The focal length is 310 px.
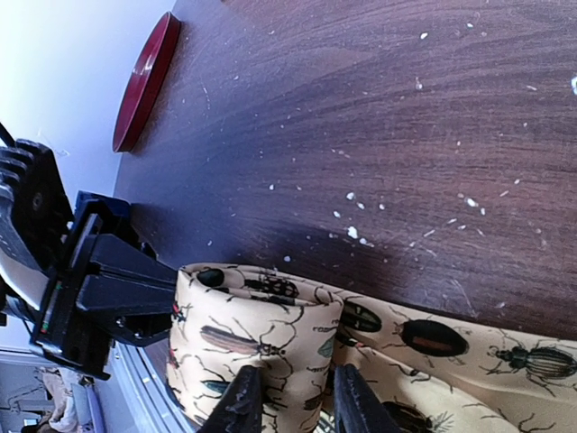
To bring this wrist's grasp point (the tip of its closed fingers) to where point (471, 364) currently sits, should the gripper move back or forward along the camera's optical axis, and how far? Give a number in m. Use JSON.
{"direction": "back", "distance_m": 0.017}

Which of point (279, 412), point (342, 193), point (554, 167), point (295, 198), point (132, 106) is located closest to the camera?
point (554, 167)

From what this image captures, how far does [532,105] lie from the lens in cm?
7.4

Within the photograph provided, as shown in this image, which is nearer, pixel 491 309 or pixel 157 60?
pixel 491 309

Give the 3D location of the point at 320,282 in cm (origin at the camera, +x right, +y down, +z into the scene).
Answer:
(1.2, 2.8, 12.4)

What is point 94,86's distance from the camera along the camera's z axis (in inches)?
22.19

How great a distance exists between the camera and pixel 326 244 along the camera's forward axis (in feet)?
0.43

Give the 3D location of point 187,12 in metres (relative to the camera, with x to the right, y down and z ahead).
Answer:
(-0.187, -0.362, 0.444)

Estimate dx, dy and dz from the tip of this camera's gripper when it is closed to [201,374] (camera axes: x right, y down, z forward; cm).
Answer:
(-3.3, 0.1, 0.1)

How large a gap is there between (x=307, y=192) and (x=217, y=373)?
9.0 centimetres

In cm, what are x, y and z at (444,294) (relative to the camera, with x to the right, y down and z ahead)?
(5.0, 2.6, 9.0)

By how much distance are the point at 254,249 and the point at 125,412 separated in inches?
15.73

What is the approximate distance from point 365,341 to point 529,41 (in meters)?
0.13

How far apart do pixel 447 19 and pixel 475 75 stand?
1.29 inches

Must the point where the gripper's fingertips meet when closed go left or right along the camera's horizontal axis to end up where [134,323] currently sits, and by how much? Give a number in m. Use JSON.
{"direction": "left", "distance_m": 0.091}

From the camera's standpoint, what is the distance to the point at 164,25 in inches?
19.70

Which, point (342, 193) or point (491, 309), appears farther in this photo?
point (342, 193)

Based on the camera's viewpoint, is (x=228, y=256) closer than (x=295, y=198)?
No

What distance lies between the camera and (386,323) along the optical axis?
100mm

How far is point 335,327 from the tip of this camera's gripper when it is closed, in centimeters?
2.2

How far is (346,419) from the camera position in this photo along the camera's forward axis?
0.226ft

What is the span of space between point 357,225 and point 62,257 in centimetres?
15.8

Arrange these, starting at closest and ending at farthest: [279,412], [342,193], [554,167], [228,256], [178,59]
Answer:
[554,167] < [279,412] < [342,193] < [228,256] < [178,59]

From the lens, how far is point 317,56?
0.16 meters

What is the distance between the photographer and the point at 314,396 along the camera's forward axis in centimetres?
9.3

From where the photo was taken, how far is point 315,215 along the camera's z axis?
14.0cm

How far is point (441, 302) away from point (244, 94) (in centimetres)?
18.8
